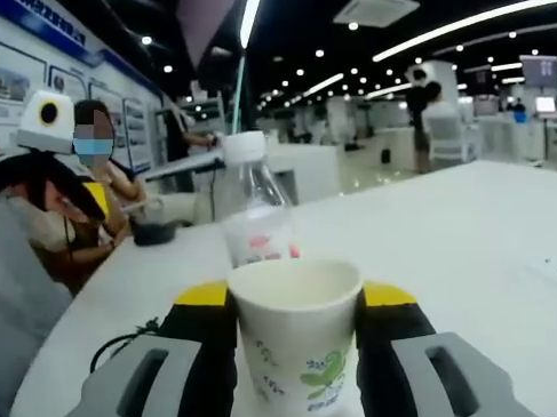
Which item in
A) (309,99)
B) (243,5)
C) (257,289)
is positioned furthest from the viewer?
(309,99)

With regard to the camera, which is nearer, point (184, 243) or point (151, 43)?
point (184, 243)

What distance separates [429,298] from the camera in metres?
0.198

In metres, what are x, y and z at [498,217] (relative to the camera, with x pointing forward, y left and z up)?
(0.291, -0.374, -0.031)

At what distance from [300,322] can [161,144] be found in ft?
15.684

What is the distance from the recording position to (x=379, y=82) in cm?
428.8

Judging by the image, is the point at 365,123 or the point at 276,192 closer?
the point at 276,192

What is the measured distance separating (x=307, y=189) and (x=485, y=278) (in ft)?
6.009

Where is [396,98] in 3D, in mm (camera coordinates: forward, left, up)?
(4251, -2451, 2241)

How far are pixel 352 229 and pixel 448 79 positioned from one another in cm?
487.8

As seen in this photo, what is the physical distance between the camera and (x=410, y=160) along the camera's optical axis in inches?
143.70

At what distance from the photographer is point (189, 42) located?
2.601ft

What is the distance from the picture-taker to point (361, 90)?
14.365 feet

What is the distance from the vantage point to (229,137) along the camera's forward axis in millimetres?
165

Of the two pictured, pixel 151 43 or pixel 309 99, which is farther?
pixel 309 99

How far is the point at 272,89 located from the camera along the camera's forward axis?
434.1 cm

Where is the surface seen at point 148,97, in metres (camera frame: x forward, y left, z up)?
(3.659, 2.441, 1.943)

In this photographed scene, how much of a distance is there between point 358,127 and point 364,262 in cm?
485.2

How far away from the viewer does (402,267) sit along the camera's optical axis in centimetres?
26.3

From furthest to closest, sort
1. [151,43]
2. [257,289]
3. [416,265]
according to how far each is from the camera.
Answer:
[151,43] > [416,265] > [257,289]

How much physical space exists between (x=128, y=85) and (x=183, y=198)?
2.972 meters

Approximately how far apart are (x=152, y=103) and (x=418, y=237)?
4.830m

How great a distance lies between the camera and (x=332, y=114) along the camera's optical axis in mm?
4511
